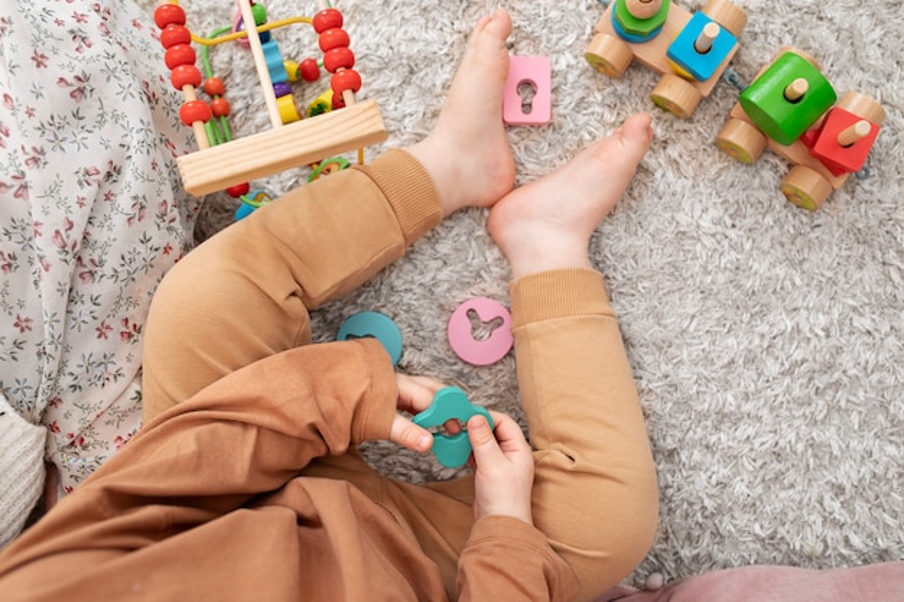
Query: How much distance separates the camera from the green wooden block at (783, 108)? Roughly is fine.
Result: around 72 centimetres
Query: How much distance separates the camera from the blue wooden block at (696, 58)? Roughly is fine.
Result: around 73 centimetres
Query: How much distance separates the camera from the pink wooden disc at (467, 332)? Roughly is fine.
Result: around 77 centimetres
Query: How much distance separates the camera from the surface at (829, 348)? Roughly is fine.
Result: around 77 centimetres
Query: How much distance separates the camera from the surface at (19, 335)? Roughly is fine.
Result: around 68 centimetres
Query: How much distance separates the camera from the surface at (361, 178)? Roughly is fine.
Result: around 72 centimetres
